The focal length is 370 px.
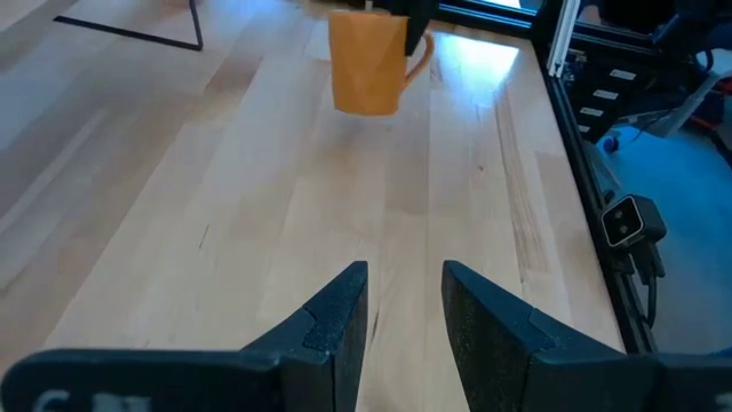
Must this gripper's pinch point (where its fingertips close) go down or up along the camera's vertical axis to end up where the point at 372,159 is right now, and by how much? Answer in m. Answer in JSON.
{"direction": "up", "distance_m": 0.078}

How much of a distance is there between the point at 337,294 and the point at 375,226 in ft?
0.972

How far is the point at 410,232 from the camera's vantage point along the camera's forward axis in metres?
0.378

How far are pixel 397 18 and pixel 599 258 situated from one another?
12.99 inches

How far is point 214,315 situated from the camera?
0.978ft

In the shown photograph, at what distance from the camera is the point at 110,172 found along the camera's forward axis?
363mm

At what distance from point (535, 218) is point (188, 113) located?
1.372ft

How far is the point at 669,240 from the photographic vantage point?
5.566ft

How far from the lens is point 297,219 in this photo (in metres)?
0.366

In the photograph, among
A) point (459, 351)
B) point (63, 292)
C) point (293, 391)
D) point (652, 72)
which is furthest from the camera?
point (652, 72)

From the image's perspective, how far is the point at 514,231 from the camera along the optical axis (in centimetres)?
40.3

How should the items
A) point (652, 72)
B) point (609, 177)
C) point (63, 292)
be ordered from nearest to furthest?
point (63, 292) < point (652, 72) < point (609, 177)

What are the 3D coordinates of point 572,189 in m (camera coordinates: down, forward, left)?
(-0.026, 0.460, -0.254)

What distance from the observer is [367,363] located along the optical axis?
29.6 centimetres

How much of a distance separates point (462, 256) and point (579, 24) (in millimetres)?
604

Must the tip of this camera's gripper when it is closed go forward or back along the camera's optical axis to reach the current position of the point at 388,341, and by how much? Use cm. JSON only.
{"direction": "forward", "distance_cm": 19.9}

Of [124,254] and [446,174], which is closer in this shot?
[124,254]

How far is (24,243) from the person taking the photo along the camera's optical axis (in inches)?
12.09

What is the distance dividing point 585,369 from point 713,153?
9.823 feet

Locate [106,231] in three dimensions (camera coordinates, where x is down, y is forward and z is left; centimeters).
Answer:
(1.9, 32.5, 23.3)

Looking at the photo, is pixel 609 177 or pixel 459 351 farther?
pixel 609 177

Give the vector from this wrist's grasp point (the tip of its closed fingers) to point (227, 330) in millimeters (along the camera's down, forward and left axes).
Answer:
(76, 183, 123)

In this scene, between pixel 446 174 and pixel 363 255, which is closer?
pixel 363 255

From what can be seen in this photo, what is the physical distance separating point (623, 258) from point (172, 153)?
19.26 inches

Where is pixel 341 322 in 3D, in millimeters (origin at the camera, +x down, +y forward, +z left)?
(21, 68, 5)

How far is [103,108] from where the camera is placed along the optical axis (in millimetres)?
412

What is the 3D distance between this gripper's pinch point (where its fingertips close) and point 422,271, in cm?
25.1
